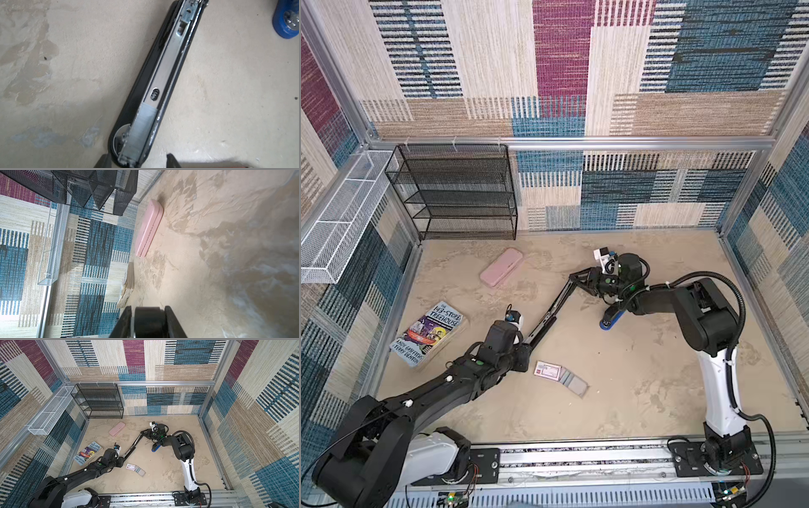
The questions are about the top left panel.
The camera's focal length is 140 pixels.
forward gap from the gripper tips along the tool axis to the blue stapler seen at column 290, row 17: 0.138m
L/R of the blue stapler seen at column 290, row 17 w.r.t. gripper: right
